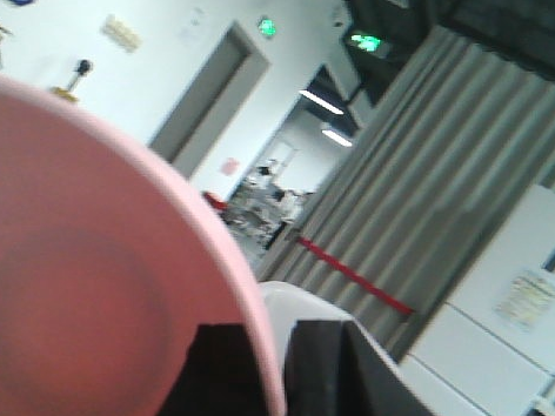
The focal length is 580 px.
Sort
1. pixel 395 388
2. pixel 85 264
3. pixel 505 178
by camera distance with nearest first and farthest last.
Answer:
pixel 395 388 < pixel 85 264 < pixel 505 178

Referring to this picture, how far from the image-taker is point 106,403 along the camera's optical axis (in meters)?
0.17

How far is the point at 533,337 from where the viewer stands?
2.77 m

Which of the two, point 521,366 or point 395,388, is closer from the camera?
point 395,388

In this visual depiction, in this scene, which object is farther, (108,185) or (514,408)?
(514,408)

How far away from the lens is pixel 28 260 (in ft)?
0.52

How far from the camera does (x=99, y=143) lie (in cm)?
12.1

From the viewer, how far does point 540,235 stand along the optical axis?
285.6cm

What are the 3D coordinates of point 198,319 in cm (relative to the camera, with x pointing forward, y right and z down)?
(15.2, -2.1, 2.9)

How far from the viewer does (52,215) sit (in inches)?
5.97

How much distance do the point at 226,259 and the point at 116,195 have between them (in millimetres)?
47

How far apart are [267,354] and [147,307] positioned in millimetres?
66

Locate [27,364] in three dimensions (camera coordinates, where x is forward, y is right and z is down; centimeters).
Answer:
(16.6, -7.2, 4.5)

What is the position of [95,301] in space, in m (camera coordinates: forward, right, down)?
(0.162, -0.051, 0.026)

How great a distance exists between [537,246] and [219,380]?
3034 mm

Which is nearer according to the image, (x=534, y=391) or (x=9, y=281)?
(x=9, y=281)

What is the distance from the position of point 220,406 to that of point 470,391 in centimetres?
299.9

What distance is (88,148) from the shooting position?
0.13 meters

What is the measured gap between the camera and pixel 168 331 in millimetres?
161

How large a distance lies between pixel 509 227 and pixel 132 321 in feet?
9.88

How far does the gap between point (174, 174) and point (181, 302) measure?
4.7cm

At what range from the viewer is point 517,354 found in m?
2.78

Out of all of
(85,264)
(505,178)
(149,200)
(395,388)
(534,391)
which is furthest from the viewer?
(505,178)
